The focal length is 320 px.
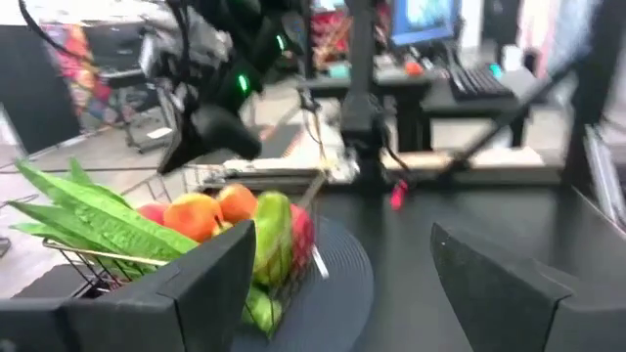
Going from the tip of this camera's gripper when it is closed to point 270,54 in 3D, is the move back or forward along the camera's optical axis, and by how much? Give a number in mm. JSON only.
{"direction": "forward", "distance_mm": 217}

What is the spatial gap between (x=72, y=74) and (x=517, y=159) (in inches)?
190.69

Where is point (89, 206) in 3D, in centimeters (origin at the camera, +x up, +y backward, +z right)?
(-3.0, -33.5, -24.2)

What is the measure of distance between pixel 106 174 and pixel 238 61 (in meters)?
3.533

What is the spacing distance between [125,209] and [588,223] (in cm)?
61.6

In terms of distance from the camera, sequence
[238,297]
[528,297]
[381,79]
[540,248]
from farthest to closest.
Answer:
[381,79]
[540,248]
[238,297]
[528,297]

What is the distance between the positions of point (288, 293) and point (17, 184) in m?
4.240

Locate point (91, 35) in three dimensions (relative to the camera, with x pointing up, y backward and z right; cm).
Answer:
(155.1, -339.0, -242.8)

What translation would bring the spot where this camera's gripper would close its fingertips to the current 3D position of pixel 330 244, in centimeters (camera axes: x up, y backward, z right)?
(-8.2, -37.6, 1.2)

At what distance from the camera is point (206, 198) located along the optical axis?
1.343 feet

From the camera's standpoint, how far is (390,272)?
0.417 m

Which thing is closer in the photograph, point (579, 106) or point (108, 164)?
point (579, 106)

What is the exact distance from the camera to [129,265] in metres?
0.336

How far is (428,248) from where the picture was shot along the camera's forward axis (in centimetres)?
45.0

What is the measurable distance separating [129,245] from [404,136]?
2.804 feet

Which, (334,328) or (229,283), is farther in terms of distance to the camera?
(334,328)

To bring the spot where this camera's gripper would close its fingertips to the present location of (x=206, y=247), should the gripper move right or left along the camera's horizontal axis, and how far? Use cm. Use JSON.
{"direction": "left", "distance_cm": 3.8}

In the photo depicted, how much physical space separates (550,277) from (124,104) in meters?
4.588

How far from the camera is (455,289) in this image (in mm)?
91

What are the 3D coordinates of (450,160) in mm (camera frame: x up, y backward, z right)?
(34, -601, 256)

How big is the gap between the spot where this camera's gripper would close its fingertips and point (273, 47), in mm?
270

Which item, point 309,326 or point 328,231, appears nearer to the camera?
point 309,326

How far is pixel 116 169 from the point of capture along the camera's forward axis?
327.4 cm

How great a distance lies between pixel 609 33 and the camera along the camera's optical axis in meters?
0.446

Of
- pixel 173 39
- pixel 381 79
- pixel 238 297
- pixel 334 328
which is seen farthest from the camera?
pixel 381 79

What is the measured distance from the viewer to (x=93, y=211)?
1.099 ft

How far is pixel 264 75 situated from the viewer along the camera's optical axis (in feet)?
1.101
